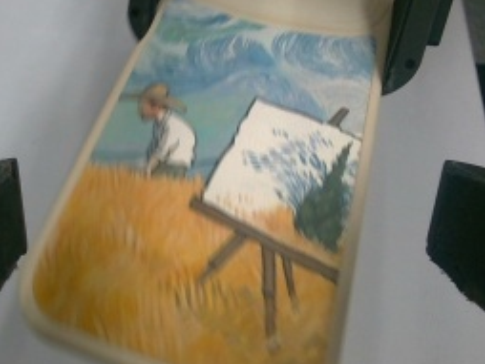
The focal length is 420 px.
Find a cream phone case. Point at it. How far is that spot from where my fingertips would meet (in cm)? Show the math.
Where the fingertips would meet: pixel (224, 174), depth ≈ 11.4 cm
Cream phone case: pixel (188, 265), depth ≈ 10.9 cm
Forward = object depth − fingertip depth = 10.9 − 11.4 = -0.5 cm
Right of the fingertips ≈ -1.0 cm
Down from the fingertips ≈ 2.4 cm
Straight-line distance = √(forward² + right² + down²) = √((-0.5)² + (-1.0)² + 2.4²) = 2.6 cm
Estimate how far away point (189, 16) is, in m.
0.146
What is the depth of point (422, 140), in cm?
24.5
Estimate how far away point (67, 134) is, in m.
0.240
